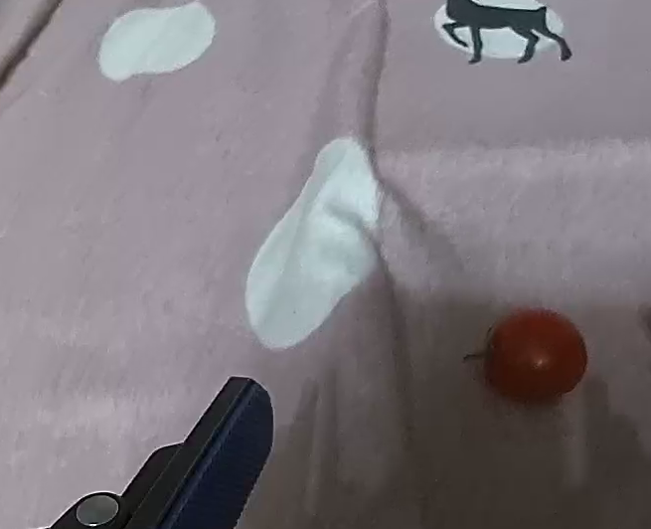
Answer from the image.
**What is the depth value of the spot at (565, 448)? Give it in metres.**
The picture puts the spot at (565, 448) at a depth of 0.161 metres.

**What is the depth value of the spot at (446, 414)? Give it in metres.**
The picture puts the spot at (446, 414) at a depth of 0.169 metres.

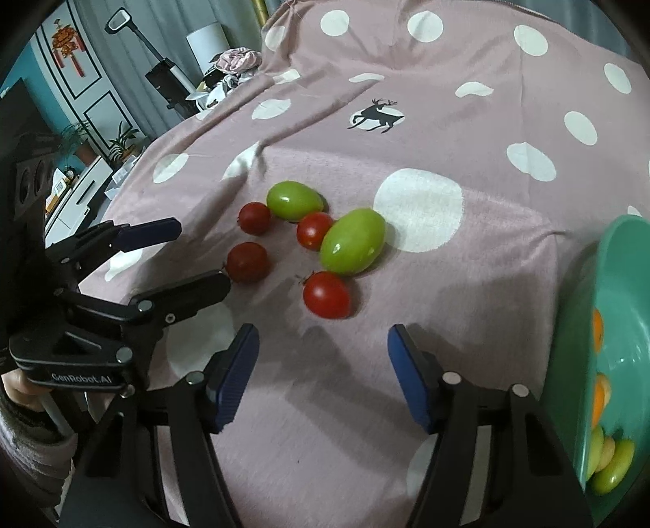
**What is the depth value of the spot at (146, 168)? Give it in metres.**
The picture puts the spot at (146, 168) at a depth of 0.338 metres.

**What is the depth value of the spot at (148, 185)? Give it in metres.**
The picture puts the spot at (148, 185) at a depth of 0.315 metres.

